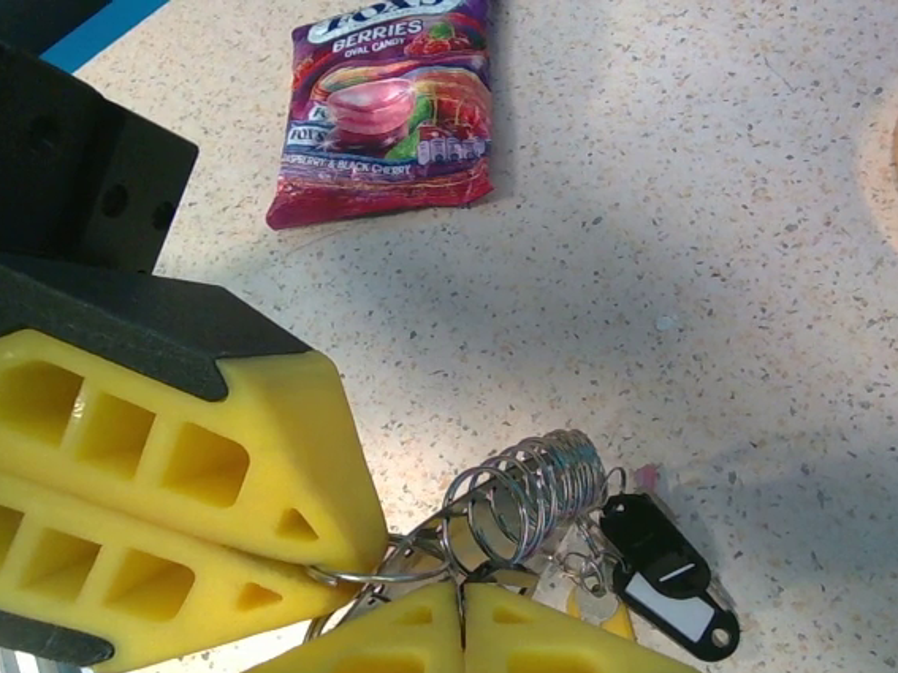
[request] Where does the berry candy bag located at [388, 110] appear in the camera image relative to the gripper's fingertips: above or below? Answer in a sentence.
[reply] The berry candy bag located at [388, 110] appears above the gripper's fingertips in the camera image.
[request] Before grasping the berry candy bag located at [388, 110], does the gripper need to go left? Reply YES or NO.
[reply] YES
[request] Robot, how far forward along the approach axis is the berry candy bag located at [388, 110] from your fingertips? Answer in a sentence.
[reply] Measured along the approach axis, the fingertips are short of the berry candy bag located at [388, 110] by 29 centimeters.
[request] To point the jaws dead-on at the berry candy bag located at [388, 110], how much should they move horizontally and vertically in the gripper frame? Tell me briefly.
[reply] Go 4 centimeters left and 6 centimeters up.
